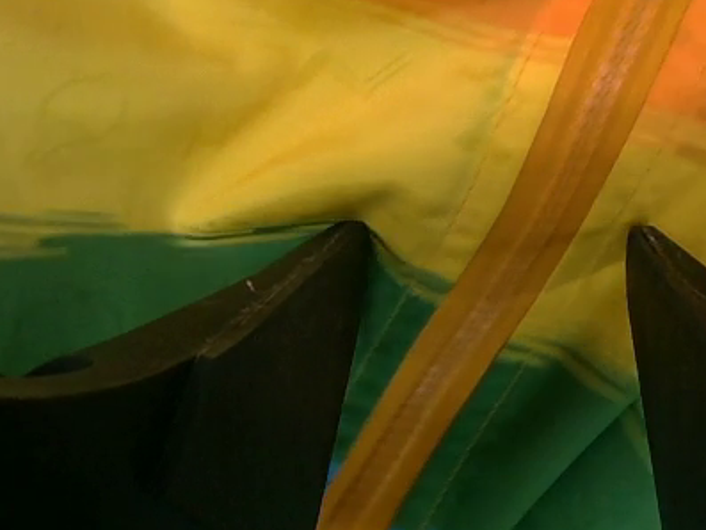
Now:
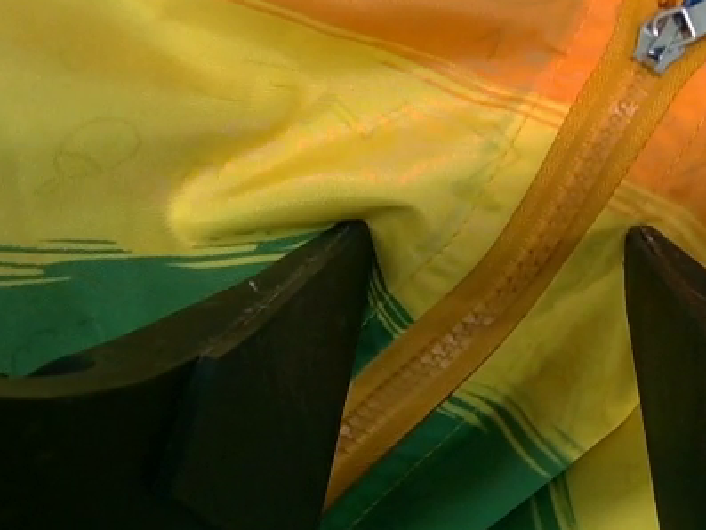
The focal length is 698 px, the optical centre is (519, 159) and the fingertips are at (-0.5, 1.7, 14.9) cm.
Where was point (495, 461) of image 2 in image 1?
[570, 395]
